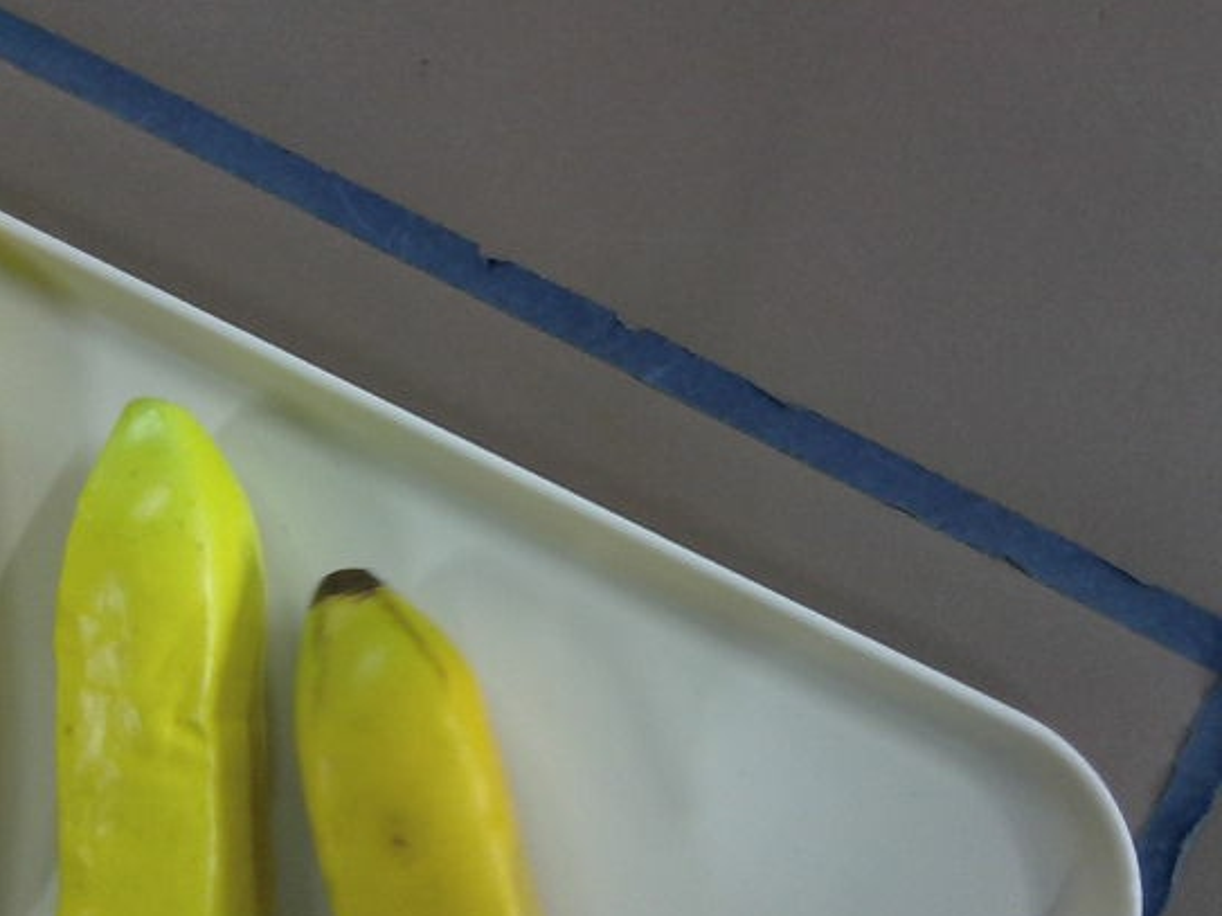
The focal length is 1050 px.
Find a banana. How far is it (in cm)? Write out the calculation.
Location: (403, 784)
Opposite edges: (313, 836), (508, 789)
Apparent size = √((508 − 313)² + (836 − 789)²) = 201 px
Real size ≈ 3.3 cm
Depth = focal length × real size / apparent size = 1050 × 3.3 / 201 = 17.2 cm
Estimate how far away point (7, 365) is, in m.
0.21
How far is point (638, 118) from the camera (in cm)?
21.1
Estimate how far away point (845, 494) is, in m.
0.20
